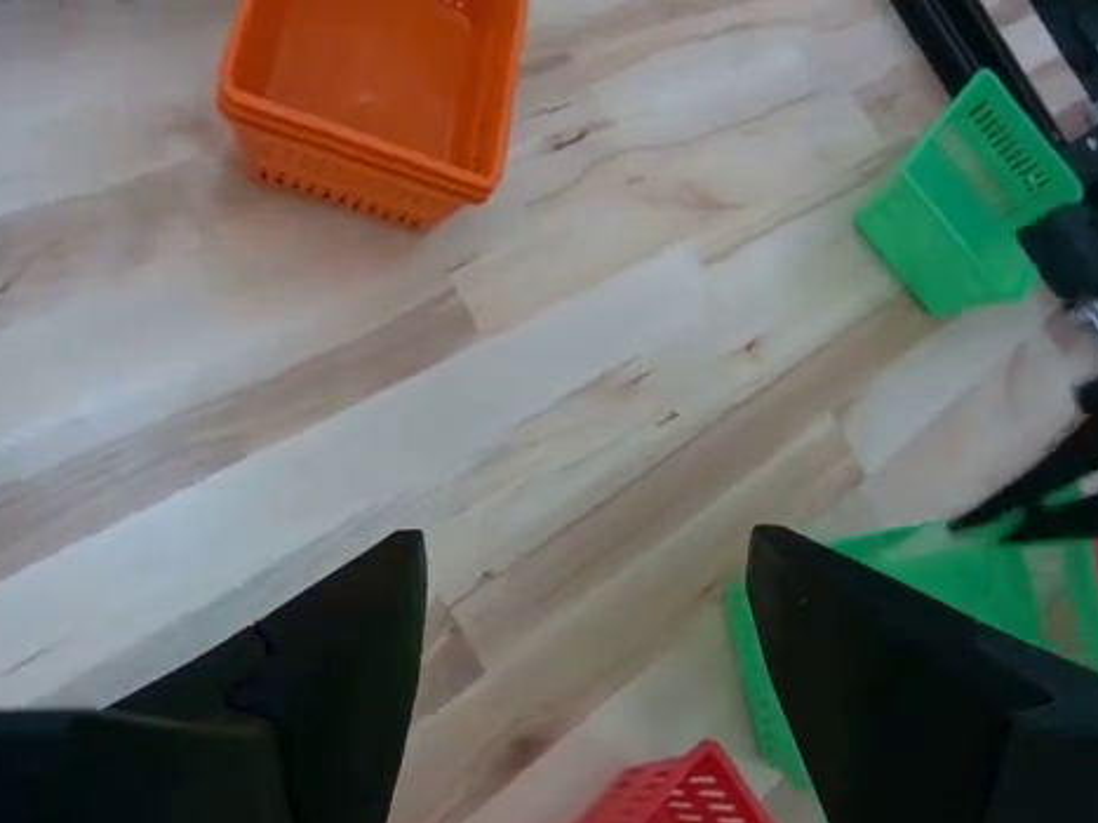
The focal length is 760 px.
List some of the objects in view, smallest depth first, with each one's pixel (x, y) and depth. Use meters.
- orange plastic basket: [400, 111], 0.376 m
- green plastic basket: [1019, 154], 0.547 m

